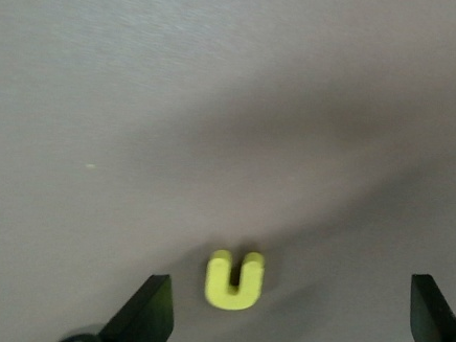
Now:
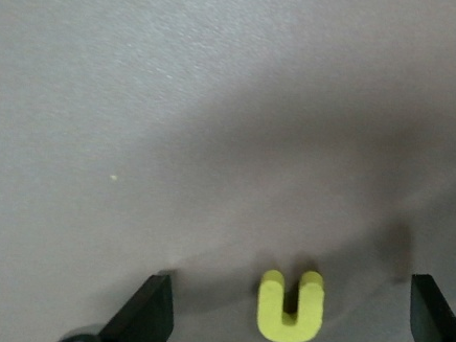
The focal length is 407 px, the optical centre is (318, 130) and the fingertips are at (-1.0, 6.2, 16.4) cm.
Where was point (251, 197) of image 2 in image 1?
[211, 187]
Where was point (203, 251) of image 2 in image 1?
[163, 231]
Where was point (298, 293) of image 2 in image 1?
[241, 269]
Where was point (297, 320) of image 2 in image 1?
[239, 291]
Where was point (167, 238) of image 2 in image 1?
[132, 220]
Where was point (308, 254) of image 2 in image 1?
[252, 237]
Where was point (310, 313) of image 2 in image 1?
[250, 286]
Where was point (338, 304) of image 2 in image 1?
[274, 280]
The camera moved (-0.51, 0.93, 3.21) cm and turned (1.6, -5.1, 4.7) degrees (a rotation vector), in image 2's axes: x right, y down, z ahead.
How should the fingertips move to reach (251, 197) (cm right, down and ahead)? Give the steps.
Same point in image 1: (211, 187)
Lens distortion: small
Without the rotation = (211, 187) rotated by (-1.6, 5.1, -4.7) degrees = (254, 204)
Parallax in y = 204 - 197 = 7 px, too small to triangulate
Depth by eye ≈ 14.5 cm
Right of the camera = (x - centre x) * depth / focal length = (251 - 318) * 14.5 / 407 = -2.4 cm
Down from the camera = (y - centre y) * depth / focal length = (197 - 130) * 14.5 / 407 = 2.4 cm
From the fingertips = (right, down, depth) - fingertips = (-2.4, 2.4, 14.5) - (-1.0, 6.2, 16.4) = (-1.4, -3.8, -1.9) cm
Between the fingers? no
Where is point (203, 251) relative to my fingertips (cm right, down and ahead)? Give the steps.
Same point in image 1: (163, 231)
Lens distortion: small
Without the rotation = (163, 231) rotated by (-1.6, 5.1, -4.7) degrees = (211, 251)
Parallax in x = 211 - 203 = 8 px, too small to triangulate
Depth by eye ≈ 14.6 cm
Right of the camera = (x - centre x) * depth / focal length = (203 - 318) * 14.6 / 407 = -4.1 cm
Down from the camera = (y - centre y) * depth / focal length = (251 - 130) * 14.6 / 407 = 4.3 cm
From the fingertips = (right, down, depth) - fingertips = (-4.1, 4.3, 14.6) - (-1.0, 6.2, 16.4) = (-3.1, -1.9, -1.8) cm
Between the fingers? no
